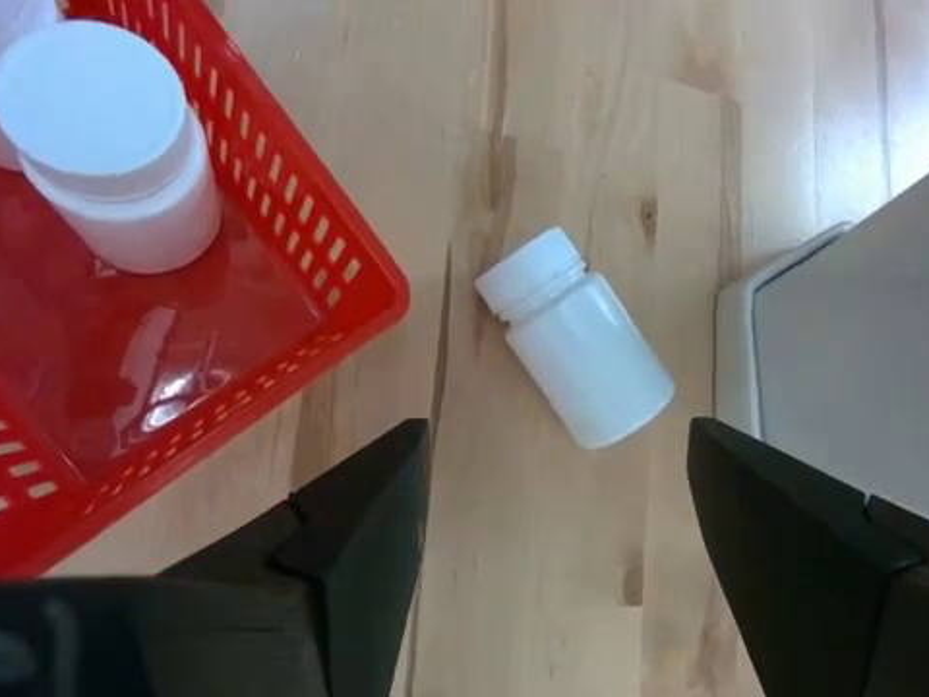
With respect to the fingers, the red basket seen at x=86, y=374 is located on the left.
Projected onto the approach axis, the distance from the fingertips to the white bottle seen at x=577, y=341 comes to 9 cm.
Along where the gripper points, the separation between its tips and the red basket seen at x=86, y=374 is 7 cm.
